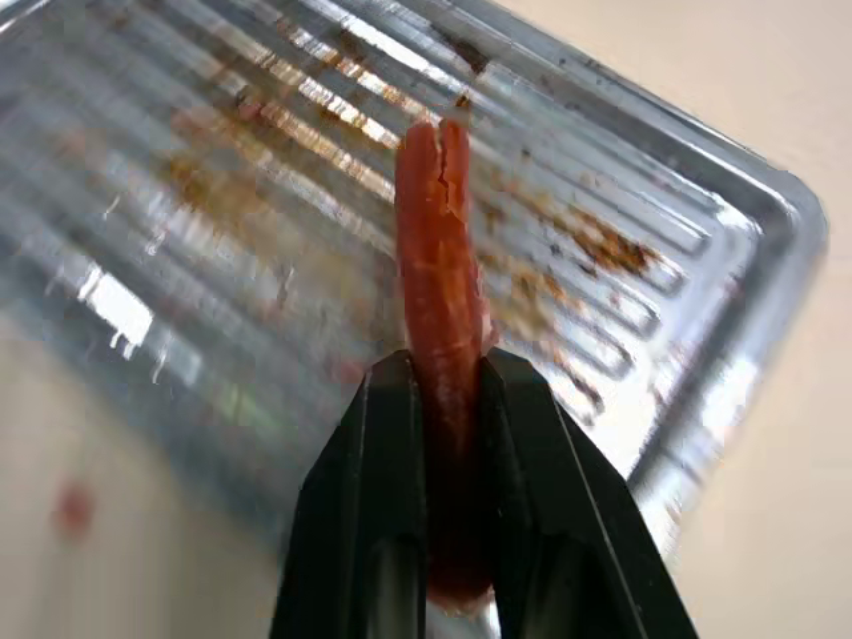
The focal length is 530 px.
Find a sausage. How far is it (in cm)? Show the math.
Position in the image: (441, 280)
Endpoints: (426, 122), (473, 601)
Size in the image = sqrt((473 - 426)^2 + (601 - 122)^2) = 481 px
Physical size: about 8.4 cm
Distance = focal length * physical size / size in the image = 530 * 8.4 / 481 = 9.3 cm
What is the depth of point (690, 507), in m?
0.119
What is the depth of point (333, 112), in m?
0.147
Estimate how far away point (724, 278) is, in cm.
13.3
